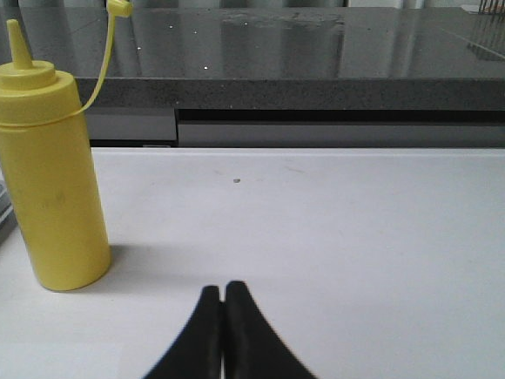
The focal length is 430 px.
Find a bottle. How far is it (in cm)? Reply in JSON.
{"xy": [30, 100], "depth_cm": 26.7}
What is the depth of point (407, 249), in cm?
39.1
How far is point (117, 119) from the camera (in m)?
0.575
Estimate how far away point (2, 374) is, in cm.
28.5
